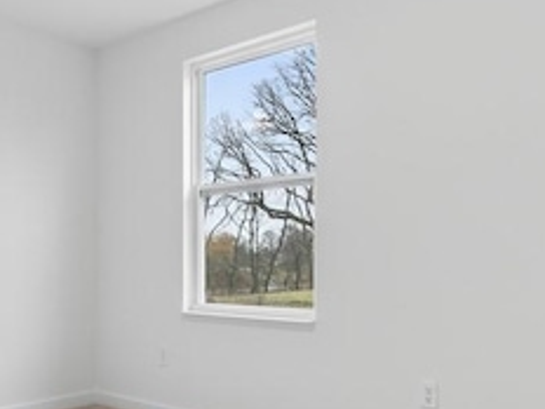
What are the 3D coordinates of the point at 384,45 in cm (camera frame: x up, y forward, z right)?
(71, 322, 48)

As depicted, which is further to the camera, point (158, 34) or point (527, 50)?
point (158, 34)

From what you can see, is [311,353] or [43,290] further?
[43,290]

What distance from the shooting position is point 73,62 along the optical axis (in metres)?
4.30

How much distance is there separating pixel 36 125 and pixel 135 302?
129 cm

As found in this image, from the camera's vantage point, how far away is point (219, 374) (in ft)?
11.9

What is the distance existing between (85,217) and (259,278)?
4.46ft

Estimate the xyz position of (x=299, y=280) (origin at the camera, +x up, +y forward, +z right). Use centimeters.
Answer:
(-42, 351, 12)

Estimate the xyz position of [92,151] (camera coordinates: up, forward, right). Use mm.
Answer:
(355, 4364, -1251)

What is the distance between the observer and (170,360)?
3839mm

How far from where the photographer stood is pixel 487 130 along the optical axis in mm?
2912

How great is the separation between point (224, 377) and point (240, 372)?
0.12 m

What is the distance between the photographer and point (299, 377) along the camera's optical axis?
130 inches

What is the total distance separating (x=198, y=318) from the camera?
3.72 meters

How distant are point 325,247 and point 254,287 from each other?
0.62 metres

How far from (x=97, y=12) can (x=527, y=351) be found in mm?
2888

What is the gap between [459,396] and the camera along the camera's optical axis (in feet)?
9.34

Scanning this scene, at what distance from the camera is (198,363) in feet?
12.2

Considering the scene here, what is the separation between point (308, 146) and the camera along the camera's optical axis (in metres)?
3.55

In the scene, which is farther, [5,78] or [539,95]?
[5,78]

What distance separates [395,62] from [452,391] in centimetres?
149
